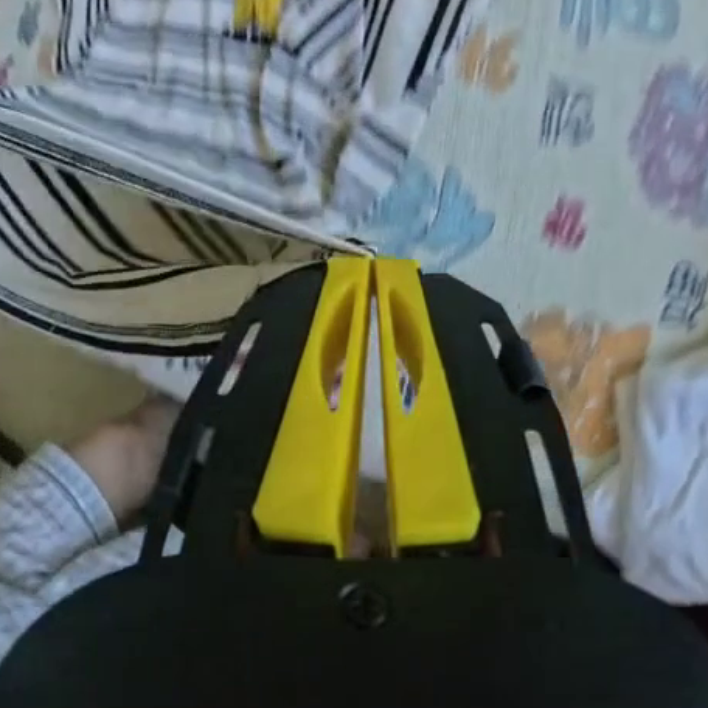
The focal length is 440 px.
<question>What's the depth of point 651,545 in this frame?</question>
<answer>0.451 m or so.</answer>
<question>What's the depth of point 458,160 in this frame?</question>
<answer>0.419 m or so.</answer>
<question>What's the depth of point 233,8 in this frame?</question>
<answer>0.404 m or so.</answer>
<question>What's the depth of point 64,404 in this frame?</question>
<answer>1.553 m or so.</answer>
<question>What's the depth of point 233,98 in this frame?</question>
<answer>0.443 m or so.</answer>
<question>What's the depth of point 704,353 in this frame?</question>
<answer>0.406 m or so.</answer>
